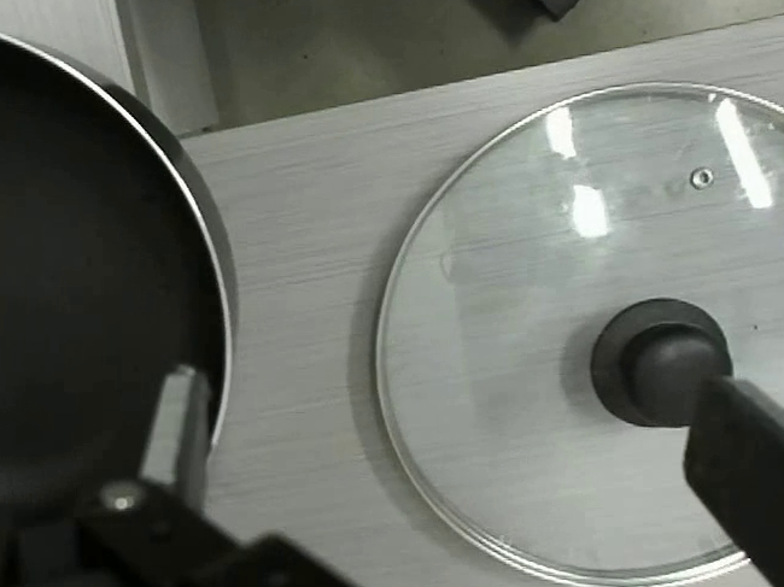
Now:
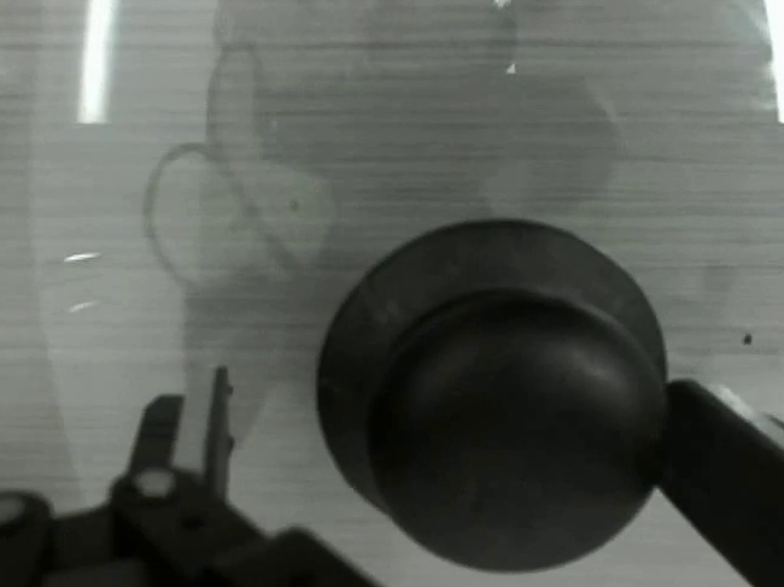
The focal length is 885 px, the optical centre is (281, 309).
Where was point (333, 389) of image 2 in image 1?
[595, 372]
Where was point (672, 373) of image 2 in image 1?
[735, 343]
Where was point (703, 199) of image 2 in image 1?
[730, 266]
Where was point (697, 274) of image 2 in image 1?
[735, 298]
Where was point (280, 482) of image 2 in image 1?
[565, 427]
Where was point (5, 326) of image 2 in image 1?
[433, 376]
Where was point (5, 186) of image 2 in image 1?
[429, 315]
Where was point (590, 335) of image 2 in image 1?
[695, 336]
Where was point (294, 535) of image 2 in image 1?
on the gripper
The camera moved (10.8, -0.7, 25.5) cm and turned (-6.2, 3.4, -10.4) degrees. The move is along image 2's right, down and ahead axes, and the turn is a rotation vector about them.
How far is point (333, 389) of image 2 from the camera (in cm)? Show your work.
In image 1: (595, 372)
Lens distortion: small
With the camera's turn undone = (595, 372) rotated by (6.2, -3.4, 10.4) degrees = (528, 326)
Shift in x = 528 − 333 = 195 px
Pixels from centre = 528 − 281 = 247 px
Depth = (focal length × move right − pixels from centre × move ahead) ÷ shift = (885 × 10.8 − 247 × 25.5) ÷ 195 = (9558 − 6298.5) ÷ 195 = 3259.5 ÷ 195 = 16.7 cm
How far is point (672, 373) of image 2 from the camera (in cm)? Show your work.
In image 1: (735, 343)
Lens distortion: small
With the camera's turn undone = (735, 343) rotated by (6.2, -3.4, 10.4) degrees = (665, 322)
Shift in y = 322 − 373 = -51 px
Pixels from centre = 322 − 309 = 13 px
Depth = (focal length × move down − pixels from centre × move ahead) ÷ shift = (885 × (-0.7) − 13 × 25.5) ÷ (-51) = (-619.5 − 331.5) ÷ (-51) = -951 ÷ (-51) = 18.6 cm
